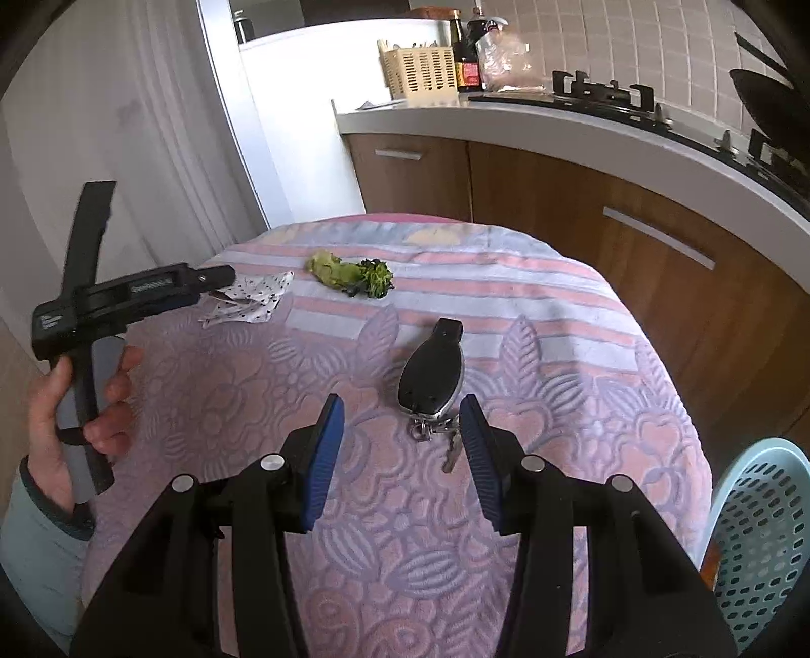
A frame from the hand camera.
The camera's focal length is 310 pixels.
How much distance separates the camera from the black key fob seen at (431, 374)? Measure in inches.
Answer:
It's 7.3 in away.
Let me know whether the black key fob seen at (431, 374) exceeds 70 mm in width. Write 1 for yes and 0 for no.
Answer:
0
